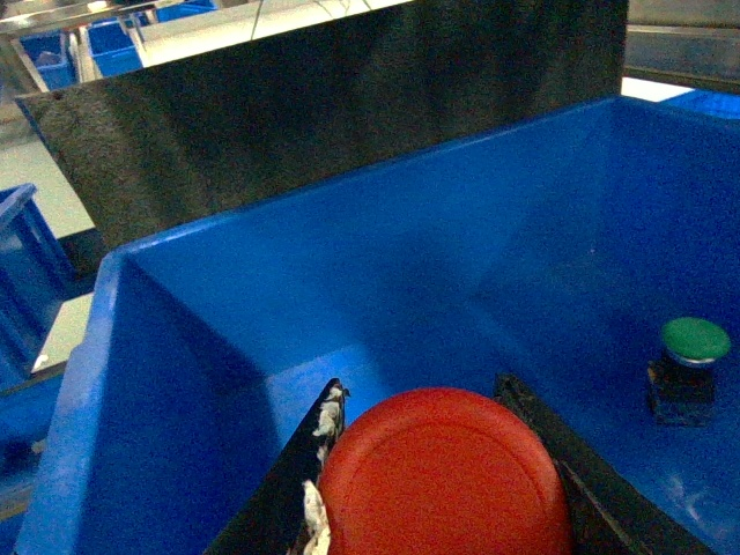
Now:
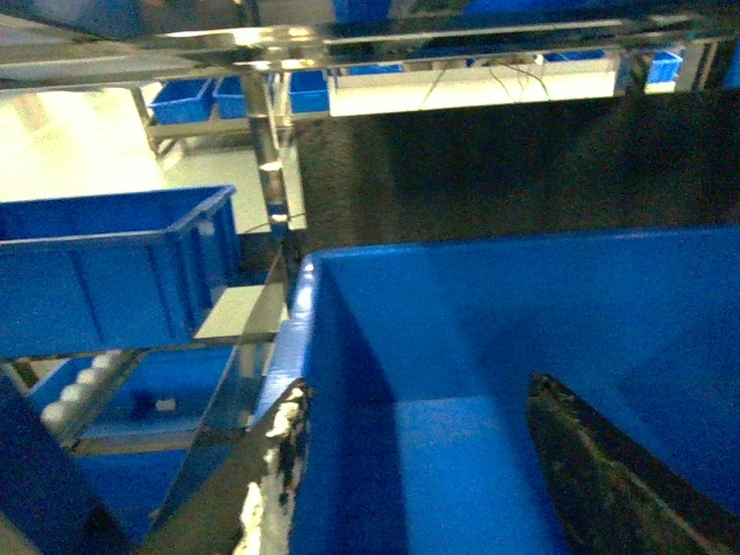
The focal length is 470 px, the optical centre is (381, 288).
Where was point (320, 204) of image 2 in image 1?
[102, 193]
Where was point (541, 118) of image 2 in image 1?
[325, 41]
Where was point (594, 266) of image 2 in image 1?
[421, 188]
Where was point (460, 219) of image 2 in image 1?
[271, 171]
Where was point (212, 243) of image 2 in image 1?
[21, 258]
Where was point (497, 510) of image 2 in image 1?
hidden
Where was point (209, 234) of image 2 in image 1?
[15, 248]
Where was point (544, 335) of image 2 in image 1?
[392, 269]
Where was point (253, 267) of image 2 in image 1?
[92, 271]
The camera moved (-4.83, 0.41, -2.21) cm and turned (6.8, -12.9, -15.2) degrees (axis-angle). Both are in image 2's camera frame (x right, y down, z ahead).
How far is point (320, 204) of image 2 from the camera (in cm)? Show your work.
Match in image 1: (102, 193)
Lens distortion: small
With the camera's turn undone = (102, 193) rotated by (-6.8, 12.9, 15.2) degrees = (256, 207)
Disparity in x = 256 - 320 = -64 px
Pixels from centre = 256 - 381 = -125 px
Depth = (focal length · move right - pixels from centre · move ahead) / disparity = (470 · (-4.83) - (-125) · (-2.21)) / (-64) = (-2270.1 - 276.25) / (-64) = -2546.35 / (-64) = 39.8 cm
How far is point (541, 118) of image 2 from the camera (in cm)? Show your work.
Match in image 1: (325, 41)
Lens distortion: small
With the camera's turn undone = (325, 41) rotated by (-6.8, 12.9, 15.2) degrees = (487, 113)
Disparity in x = 487 - 541 = -54 px
Pixels from centre = 487 - 381 = 106 px
Depth = (focal length · move right - pixels from centre · move ahead) / disparity = (470 · (-4.83) - 106 · (-2.21)) / (-54) = (-2270.1 - (-234.26)) / (-54) = -2035.84 / (-54) = 37.7 cm
